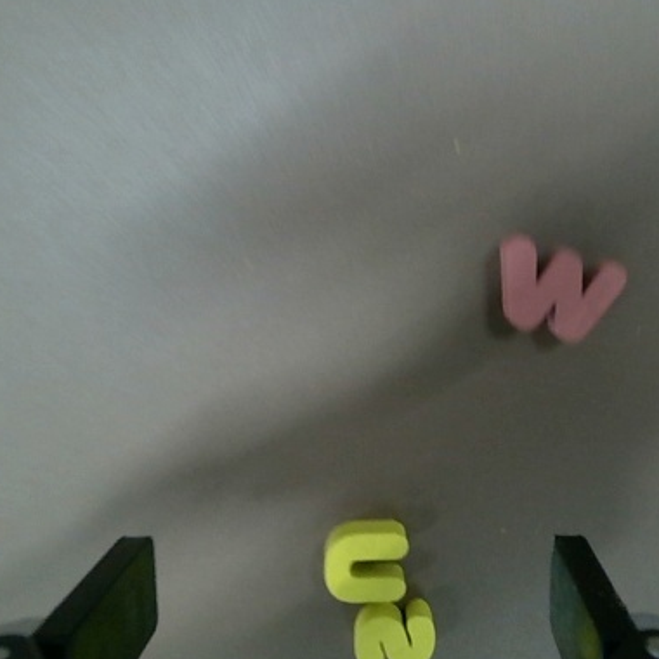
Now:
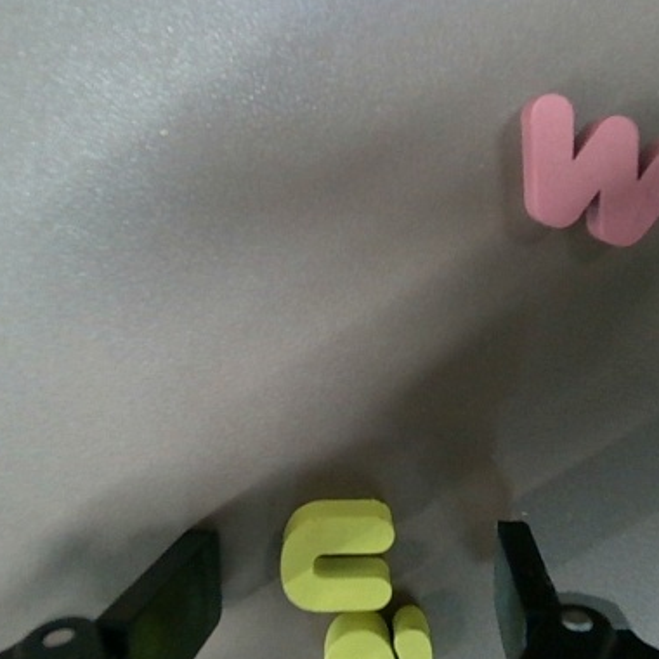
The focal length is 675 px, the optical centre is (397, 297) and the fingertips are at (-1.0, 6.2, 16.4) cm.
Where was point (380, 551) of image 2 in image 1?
[398, 558]
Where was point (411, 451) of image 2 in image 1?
[421, 485]
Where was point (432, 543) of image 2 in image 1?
[435, 552]
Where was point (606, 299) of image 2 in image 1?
[560, 376]
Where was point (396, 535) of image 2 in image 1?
[409, 546]
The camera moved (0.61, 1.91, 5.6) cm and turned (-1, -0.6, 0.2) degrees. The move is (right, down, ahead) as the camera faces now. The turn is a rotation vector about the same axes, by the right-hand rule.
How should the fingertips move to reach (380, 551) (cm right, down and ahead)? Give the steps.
In image 1: (398, 558)
Lens distortion: small
Corrected for the turn = (398, 558) rotated by (1, 0.6, -0.2) degrees = (406, 545)
Shift in x = 406 - 380 = 26 px
Pixels from centre = 406 - 397 = 9 px
Depth = (focal length × move right - pixels from centre × move ahead) / shift = (675 × 0.61 - 9 × 5.6) / 26 = (411.75 - 50.4) / 26 = 361.35 / 26 = 13.9 cm
Right of the camera = (x - centre x) × depth / focal length = (380 - 397) × 13.9 / 675 = -0.4 cm
Down from the camera = (y - centre y) × depth / focal length = (551 - 297) × 13.9 / 675 = 5.2 cm
From the fingertips = (right, down, depth) - fingertips = (-0.4, 5.2, 13.9) - (-1.0, 6.2, 16.4) = (0.6, -1.0, -2.5) cm
Is that point where the fingertips would close? maybe
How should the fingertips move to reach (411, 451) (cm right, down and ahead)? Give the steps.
In image 1: (421, 485)
Lens distortion: small
Corrected for the turn = (421, 485) rotated by (1, 0.6, -0.2) degrees = (429, 472)
Shift in y = 472 - 451 = 21 px
Pixels from centre = 472 - 297 = 175 px
Depth = (focal length × move down - pixels from centre × move ahead) / shift = (675 × 1.91 - 175 × 5.6) / 21 = (1289.25 - 980) / 21 = 309.25 / 21 = 14.7 cm
Right of the camera = (x - centre x) × depth / focal length = (411 - 397) × 14.7 / 675 = 0.3 cm
Down from the camera = (y - centre y) × depth / focal length = (451 - 297) × 14.7 / 675 = 3.4 cm
From the fingertips = (right, down, depth) - fingertips = (0.3, 3.4, 14.7) - (-1.0, 6.2, 16.4) = (1.3, -2.8, -1.7) cm
Is that point where the fingertips would close? no
